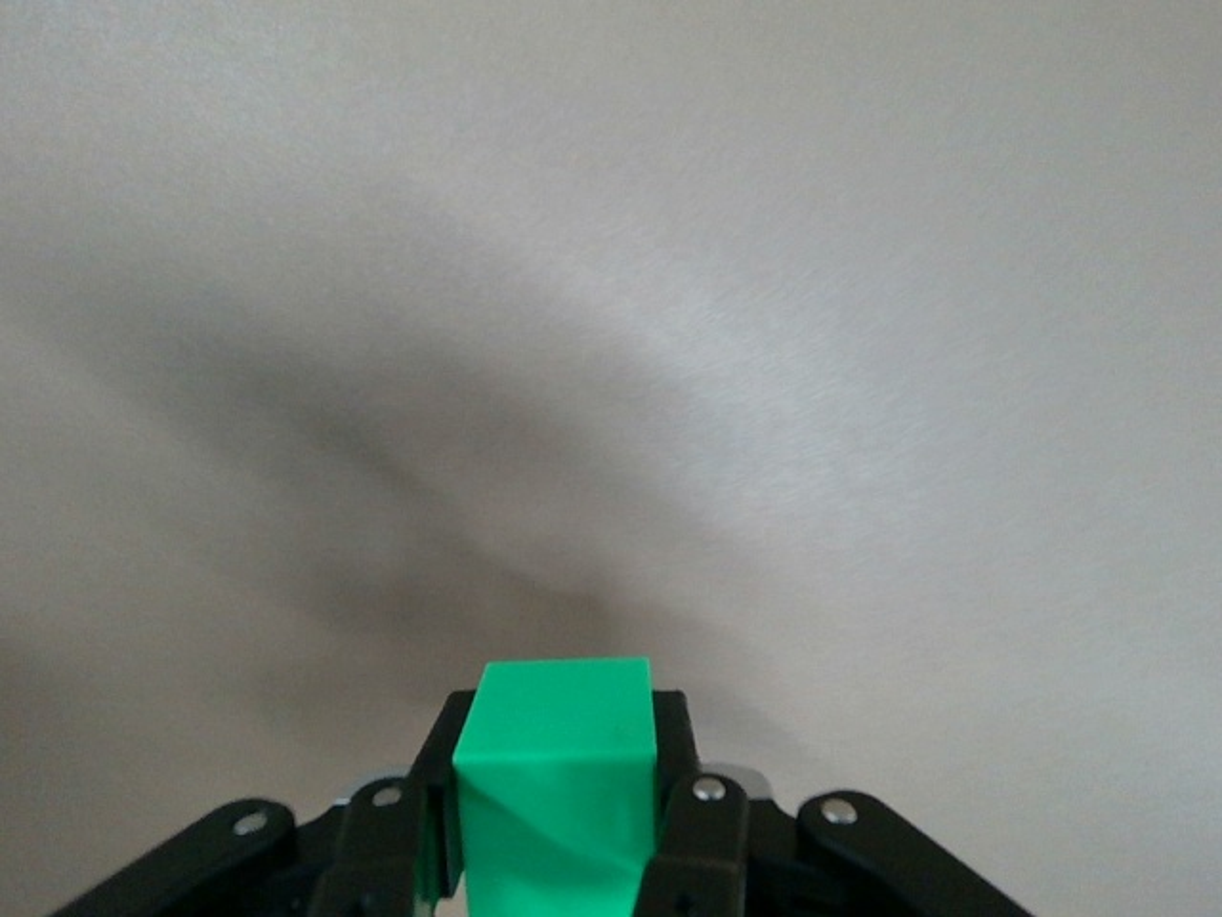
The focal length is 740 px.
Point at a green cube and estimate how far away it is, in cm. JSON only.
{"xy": [556, 793], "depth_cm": 12.8}
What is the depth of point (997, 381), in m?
0.191
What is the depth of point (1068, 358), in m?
0.191
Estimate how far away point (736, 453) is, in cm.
19.3
